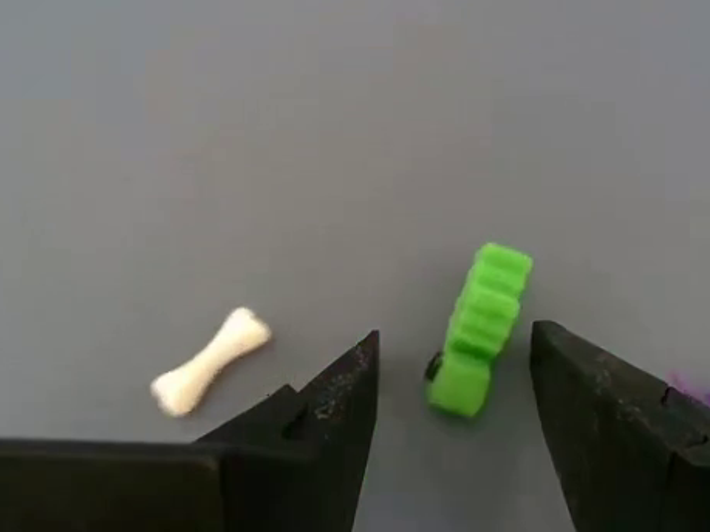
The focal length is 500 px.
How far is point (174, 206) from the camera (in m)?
0.121
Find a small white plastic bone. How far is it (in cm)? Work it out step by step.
Location: (181, 385)
Endpoints: (161, 406), (255, 319)
Size in pixels = √((255 − 161)² + (406 − 319)²) = 128 px
Physical size ≈ 2.5 cm
Distance from the camera = focal length × physical size / size in pixels = 500 × 2.5 / 128 = 9.8 cm
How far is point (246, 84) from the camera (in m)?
0.136
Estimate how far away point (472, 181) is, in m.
0.128
